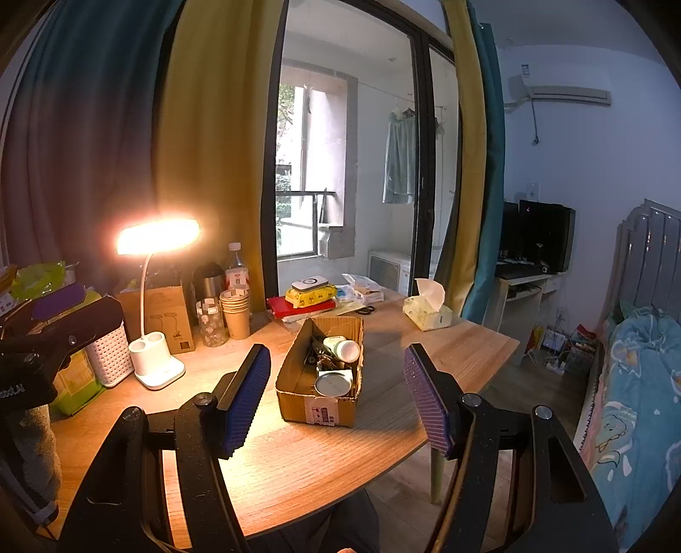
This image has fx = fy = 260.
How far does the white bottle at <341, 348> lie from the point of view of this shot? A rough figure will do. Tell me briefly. Estimated at 47cm.
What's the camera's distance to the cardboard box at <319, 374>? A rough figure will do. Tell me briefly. The depth is 41cm.
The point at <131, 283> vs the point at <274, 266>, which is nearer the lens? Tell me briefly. Closer: the point at <131, 283>
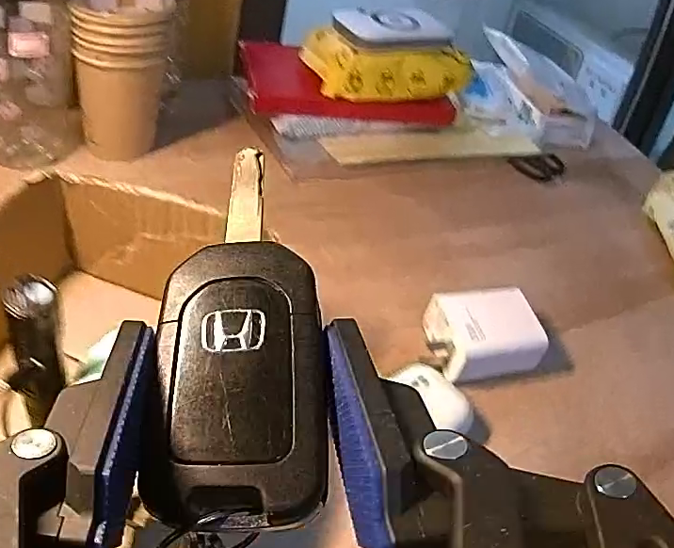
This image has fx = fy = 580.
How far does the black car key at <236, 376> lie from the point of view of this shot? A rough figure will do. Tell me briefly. Estimated at 11cm.
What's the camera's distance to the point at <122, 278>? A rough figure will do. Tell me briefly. The depth is 29cm.
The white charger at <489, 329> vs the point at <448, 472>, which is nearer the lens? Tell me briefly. Closer: the point at <448, 472>
